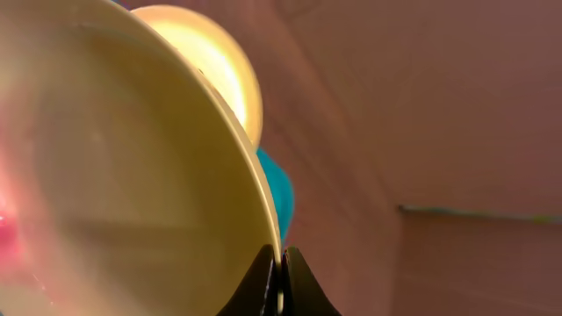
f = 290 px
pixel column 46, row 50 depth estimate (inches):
4.5
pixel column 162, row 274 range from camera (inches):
4.6
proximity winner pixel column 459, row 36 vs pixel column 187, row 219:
pixel column 187, row 219
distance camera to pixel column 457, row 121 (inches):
20.9
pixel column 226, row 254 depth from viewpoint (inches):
4.3
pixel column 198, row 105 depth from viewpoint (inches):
4.1
